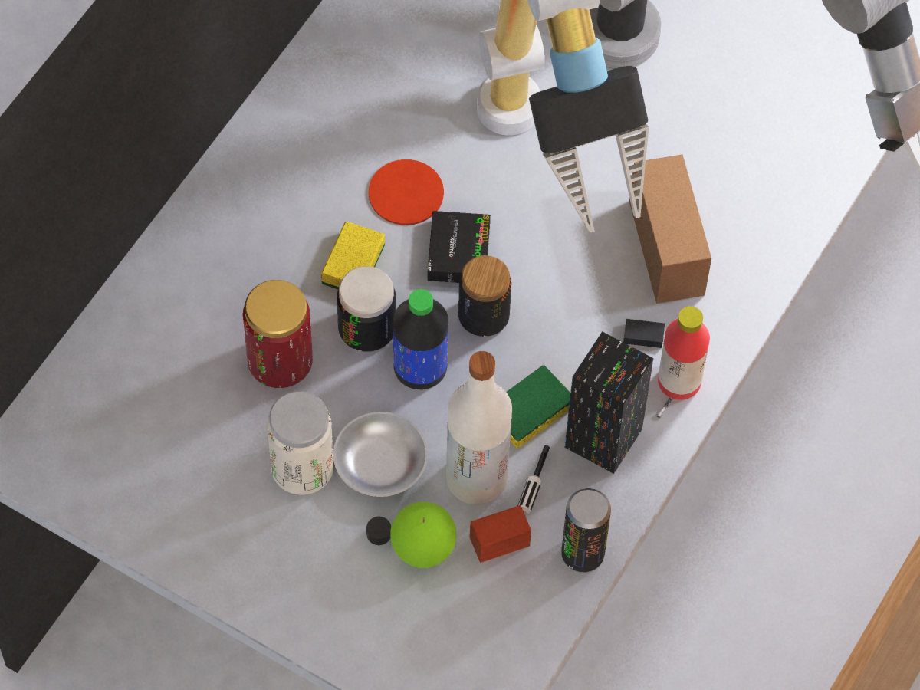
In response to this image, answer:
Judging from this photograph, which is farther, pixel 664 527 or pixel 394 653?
pixel 664 527

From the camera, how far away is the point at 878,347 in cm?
440.2

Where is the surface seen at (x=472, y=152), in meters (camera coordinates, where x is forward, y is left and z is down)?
(3.797, -0.017, -0.253)

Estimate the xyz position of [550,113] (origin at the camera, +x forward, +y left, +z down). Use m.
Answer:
(3.251, -0.102, -0.262)

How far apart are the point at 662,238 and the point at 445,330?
1.020ft

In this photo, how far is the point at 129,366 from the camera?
11.931 feet

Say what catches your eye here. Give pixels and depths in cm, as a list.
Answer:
- block (644, 333): 365.4 cm
- box (608, 402): 342.6 cm

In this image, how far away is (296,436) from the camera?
3.434 meters

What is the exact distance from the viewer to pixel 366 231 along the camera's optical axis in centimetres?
370.5

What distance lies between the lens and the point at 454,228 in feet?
12.175

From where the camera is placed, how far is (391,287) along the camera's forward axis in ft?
11.750

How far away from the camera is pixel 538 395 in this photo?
3.597 m

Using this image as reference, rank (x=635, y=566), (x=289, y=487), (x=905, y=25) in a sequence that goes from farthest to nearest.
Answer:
(x=635, y=566) → (x=289, y=487) → (x=905, y=25)

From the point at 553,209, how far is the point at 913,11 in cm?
59.0

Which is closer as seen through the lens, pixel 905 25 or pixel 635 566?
pixel 905 25

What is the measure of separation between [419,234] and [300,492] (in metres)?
0.405

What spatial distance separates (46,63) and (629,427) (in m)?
0.835

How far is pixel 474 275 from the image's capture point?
11.770 ft
